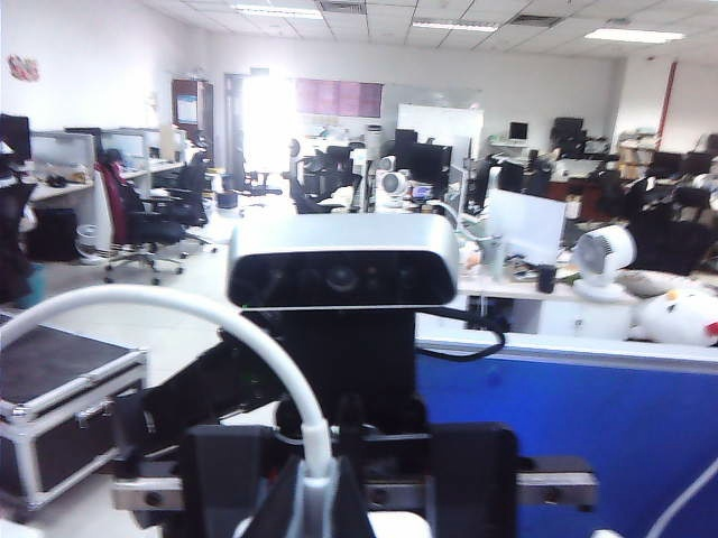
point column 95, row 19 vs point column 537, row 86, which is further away I'd go with point column 537, row 86.
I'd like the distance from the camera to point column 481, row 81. It's 602 cm away.
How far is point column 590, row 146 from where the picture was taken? 620 cm, roughly.
